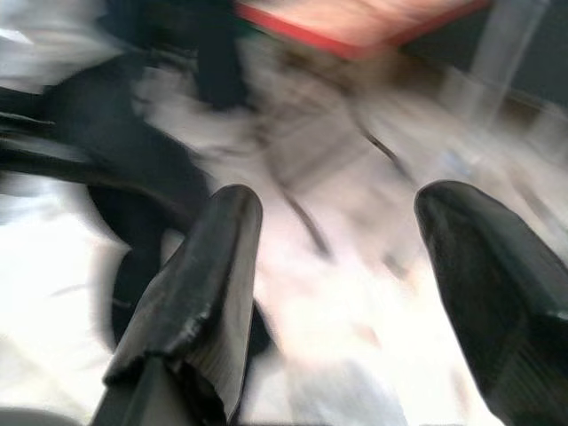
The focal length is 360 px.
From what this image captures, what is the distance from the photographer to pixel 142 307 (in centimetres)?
6.4

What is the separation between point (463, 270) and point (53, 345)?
3.417 ft

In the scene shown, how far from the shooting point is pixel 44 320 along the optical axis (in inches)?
35.51

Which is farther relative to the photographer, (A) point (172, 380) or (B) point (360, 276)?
(B) point (360, 276)

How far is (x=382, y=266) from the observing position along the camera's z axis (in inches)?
40.52

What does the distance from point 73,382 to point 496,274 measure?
99.5cm

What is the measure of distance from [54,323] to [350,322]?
0.74 m

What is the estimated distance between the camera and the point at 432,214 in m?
0.09

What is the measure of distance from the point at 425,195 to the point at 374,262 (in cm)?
98.1

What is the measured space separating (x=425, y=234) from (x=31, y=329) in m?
1.08

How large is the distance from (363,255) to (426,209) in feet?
3.25

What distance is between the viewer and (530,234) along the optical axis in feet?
0.23

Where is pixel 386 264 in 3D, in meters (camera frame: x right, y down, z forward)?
(0.291, 0.164, 1.031)

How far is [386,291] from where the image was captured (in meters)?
0.97

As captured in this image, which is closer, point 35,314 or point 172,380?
point 172,380

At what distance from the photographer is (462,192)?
0.281ft

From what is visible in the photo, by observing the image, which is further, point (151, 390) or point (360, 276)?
point (360, 276)

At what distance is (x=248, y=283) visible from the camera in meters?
0.07

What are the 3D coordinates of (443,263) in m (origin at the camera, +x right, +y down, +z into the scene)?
(0.037, 0.013, 0.085)

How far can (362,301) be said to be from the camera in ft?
3.13

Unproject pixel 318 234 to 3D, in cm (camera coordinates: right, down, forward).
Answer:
(10.2, 8.3, 111.5)
